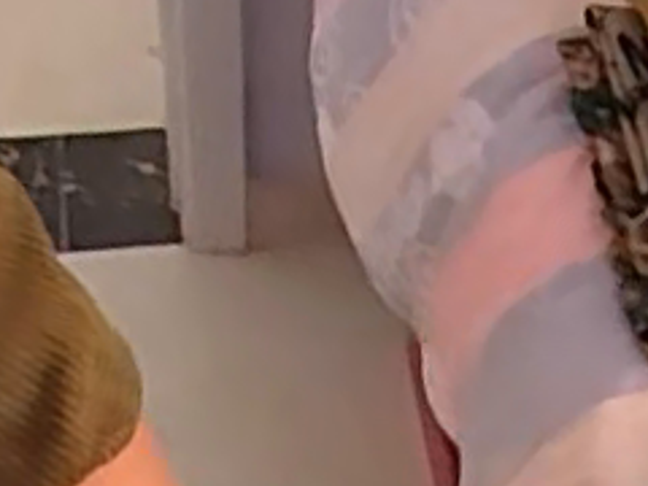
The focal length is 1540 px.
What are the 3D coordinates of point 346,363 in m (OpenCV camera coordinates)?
(0.024, 0.122, 1.562)

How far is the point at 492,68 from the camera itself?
915mm

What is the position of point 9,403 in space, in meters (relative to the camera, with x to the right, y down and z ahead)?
(-0.086, 0.044, 0.435)

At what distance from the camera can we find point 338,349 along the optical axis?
5.137ft

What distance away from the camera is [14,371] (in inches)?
17.15

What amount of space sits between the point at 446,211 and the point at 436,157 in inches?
1.43

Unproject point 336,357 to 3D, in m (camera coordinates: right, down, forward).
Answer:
(0.013, 0.117, 1.569)

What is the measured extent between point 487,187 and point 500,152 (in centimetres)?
2.2

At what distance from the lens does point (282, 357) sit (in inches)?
62.63

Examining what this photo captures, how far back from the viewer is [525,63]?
896 mm

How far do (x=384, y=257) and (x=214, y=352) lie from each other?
0.62 metres

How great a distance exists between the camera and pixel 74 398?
1.435ft

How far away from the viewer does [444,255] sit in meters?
0.95

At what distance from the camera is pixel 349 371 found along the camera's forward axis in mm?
1564

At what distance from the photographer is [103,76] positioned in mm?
1977
